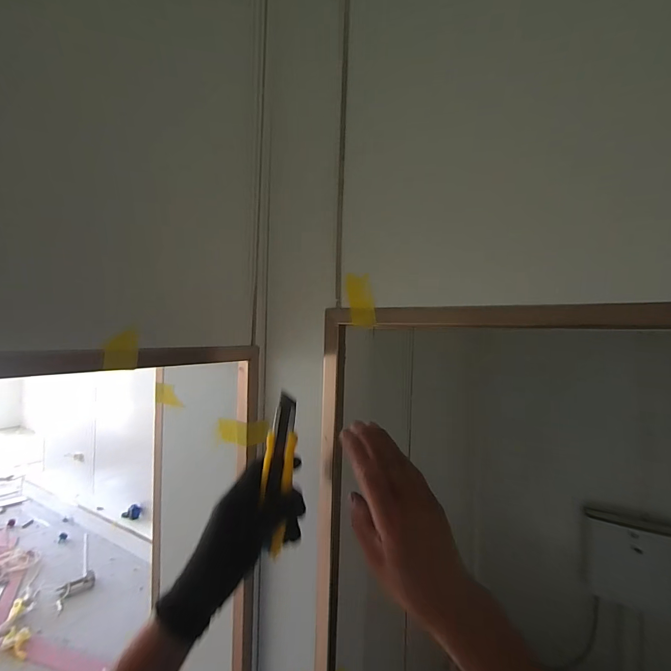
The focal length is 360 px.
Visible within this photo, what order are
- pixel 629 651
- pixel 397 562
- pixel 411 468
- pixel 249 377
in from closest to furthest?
pixel 397 562 → pixel 411 468 → pixel 249 377 → pixel 629 651

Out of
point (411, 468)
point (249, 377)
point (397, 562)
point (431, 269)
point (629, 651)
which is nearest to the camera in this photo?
point (397, 562)

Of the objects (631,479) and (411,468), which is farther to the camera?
(631,479)

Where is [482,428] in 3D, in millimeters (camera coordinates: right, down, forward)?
(688, 436, 1705)

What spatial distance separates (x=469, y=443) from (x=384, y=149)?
1.497m

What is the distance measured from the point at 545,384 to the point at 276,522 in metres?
1.594

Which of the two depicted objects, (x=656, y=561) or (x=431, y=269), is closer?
(x=431, y=269)

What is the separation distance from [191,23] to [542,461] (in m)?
1.835

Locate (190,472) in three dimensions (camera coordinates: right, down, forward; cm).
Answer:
(-22.0, 20.8, 54.7)

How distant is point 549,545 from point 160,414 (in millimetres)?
1689

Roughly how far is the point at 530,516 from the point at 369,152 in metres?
1.658

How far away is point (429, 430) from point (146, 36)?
1652 mm

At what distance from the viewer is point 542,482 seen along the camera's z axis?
158.4cm

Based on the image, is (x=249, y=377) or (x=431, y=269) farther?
(x=431, y=269)

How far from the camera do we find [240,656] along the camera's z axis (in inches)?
17.96

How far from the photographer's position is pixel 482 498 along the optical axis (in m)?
1.638

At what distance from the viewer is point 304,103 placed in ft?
1.650

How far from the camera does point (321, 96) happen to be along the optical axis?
0.510 m

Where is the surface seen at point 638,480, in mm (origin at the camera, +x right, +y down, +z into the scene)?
(1137, 548, 1373)

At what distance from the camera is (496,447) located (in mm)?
1679

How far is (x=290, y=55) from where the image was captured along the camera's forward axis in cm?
48.3

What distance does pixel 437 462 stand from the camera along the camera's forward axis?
5.560ft

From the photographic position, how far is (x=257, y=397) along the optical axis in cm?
48.2
